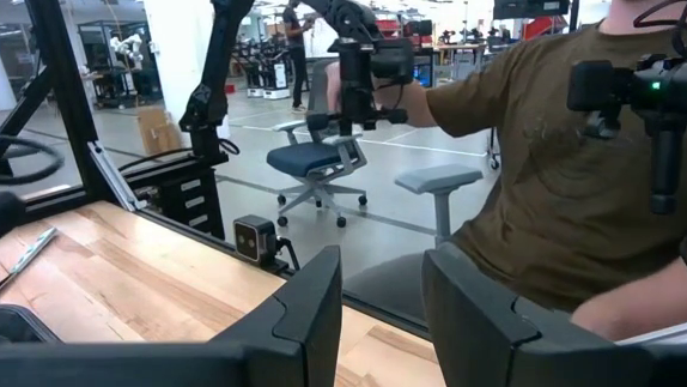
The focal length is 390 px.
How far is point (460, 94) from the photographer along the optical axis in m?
0.663

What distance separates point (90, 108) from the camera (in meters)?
0.682

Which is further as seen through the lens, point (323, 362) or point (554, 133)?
point (554, 133)

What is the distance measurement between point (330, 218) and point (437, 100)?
1.656 m

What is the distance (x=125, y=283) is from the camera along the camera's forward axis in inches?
17.57

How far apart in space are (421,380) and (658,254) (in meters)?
0.383

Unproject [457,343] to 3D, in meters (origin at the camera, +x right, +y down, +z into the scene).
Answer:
(0.023, 0.031, 0.079)

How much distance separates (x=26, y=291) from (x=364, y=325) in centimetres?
39.4

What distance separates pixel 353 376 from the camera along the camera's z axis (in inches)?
11.80

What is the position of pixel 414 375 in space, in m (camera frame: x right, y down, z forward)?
(0.055, 0.141, 0.298)

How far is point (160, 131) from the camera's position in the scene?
3371 mm

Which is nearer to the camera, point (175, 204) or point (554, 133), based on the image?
point (554, 133)

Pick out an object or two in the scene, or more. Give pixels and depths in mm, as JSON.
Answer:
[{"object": "person", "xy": [559, 156], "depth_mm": 530}]

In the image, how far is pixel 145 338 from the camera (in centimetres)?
35.5

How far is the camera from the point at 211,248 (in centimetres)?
51.1

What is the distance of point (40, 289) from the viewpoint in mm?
445

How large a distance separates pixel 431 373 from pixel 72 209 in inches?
26.60

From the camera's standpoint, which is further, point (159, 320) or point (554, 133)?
point (554, 133)
